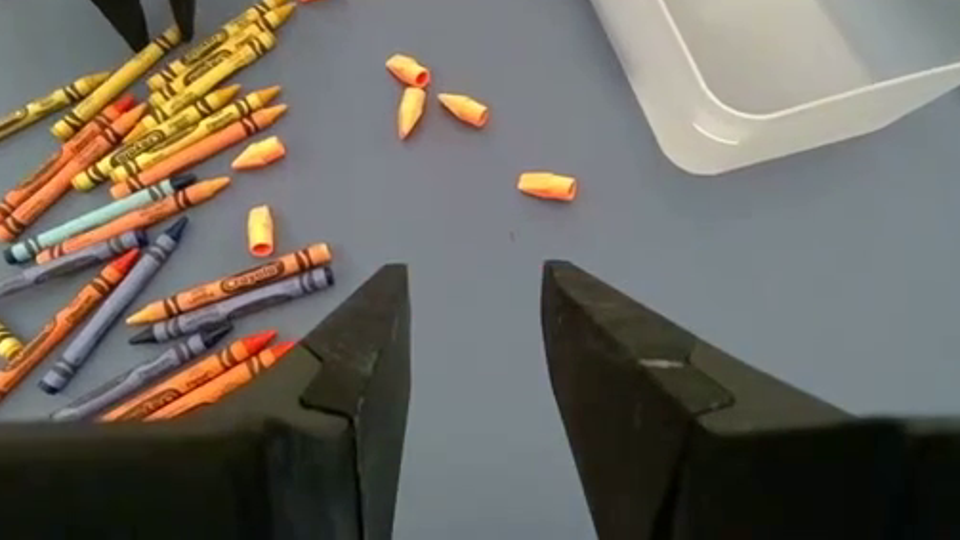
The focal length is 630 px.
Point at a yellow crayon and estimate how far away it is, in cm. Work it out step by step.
Position in the image: (86, 109)
Opposite edges: (55, 136), (179, 31)
Span in pixels = sqrt((179 - 55)^2 + (136 - 31)^2) = 162 px
True span ≈ 8.2 cm
Distance = focal length * true span / span in pixels = 630 * 8.2 / 162 = 31.9 cm
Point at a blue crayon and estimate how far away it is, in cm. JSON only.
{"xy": [155, 254], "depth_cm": 27.8}
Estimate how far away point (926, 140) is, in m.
0.279
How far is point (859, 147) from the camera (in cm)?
27.9
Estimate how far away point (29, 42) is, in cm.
34.0
